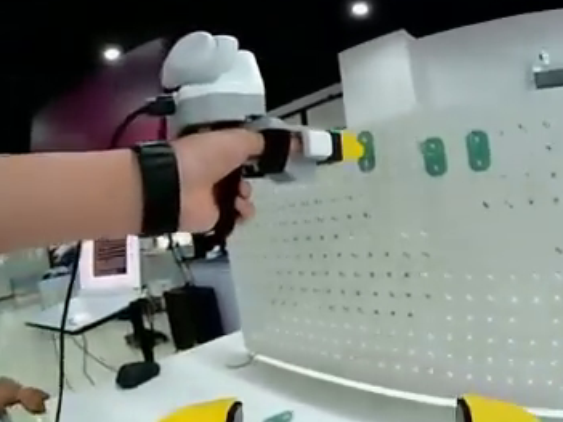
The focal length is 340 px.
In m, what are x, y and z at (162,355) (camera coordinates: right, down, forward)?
(-1.124, 1.250, 2.743)

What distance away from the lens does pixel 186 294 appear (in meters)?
2.641

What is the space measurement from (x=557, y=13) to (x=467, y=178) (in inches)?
114.91

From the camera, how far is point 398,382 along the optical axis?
1.309 feet

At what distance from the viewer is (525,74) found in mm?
2026

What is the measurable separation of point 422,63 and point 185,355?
2.974 meters

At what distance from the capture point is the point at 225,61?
23.0 cm

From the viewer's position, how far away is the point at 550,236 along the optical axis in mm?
258

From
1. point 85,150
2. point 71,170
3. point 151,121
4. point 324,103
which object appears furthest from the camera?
point 324,103

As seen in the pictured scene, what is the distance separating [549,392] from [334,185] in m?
0.383

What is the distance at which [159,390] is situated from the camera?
51.9 cm

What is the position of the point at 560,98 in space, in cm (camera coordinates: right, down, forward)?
(26.7, -12.3, 23.9)

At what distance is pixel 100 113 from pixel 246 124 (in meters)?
0.769

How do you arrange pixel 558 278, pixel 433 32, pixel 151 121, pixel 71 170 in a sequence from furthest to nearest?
pixel 433 32
pixel 151 121
pixel 558 278
pixel 71 170

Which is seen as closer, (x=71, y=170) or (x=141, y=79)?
(x=71, y=170)

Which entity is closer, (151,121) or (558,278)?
(558,278)

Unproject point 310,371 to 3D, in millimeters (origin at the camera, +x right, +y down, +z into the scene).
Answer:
(42, 274, 535)

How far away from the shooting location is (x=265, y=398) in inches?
18.22

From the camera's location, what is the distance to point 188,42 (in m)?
0.221

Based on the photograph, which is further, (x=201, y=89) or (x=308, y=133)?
(x=308, y=133)

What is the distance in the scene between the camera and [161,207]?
19.1cm

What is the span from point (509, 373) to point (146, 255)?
5261mm

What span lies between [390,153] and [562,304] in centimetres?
26.4
